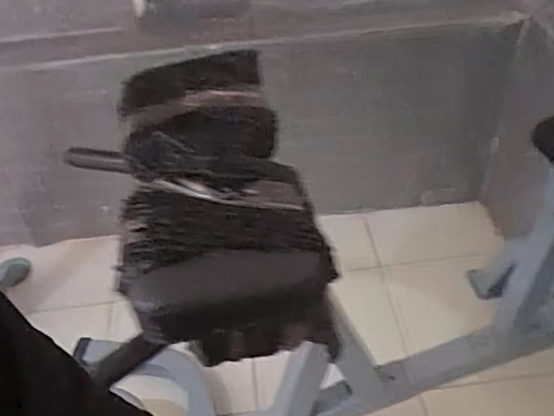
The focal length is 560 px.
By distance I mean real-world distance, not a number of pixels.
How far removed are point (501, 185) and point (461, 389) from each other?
0.623 meters

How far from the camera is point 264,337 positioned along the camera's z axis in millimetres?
720

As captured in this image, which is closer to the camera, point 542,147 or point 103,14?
point 542,147

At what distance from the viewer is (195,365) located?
1.337 m

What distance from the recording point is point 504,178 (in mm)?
1646

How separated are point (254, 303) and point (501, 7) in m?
1.104

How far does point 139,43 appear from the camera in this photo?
4.628ft

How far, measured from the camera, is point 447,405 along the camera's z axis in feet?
4.430

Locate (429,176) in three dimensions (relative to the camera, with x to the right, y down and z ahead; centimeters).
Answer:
(46.4, -9.5, 170.8)

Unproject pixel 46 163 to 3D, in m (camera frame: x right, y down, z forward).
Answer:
(-0.679, -0.129, 1.625)

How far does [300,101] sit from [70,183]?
72.4cm

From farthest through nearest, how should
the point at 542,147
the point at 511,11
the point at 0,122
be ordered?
the point at 0,122 > the point at 511,11 > the point at 542,147

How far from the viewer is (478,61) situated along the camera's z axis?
57.38 inches

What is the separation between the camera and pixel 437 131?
5.342 ft

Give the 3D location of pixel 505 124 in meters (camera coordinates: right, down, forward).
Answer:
(0.624, -0.229, 1.545)

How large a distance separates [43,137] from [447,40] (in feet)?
3.703

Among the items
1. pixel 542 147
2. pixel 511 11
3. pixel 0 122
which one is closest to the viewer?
pixel 542 147

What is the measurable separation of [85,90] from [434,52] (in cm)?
91.5

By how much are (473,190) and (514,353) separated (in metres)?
0.694

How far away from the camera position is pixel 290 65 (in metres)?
1.450

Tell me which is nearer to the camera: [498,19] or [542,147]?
[542,147]

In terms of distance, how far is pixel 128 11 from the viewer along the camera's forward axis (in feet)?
4.588
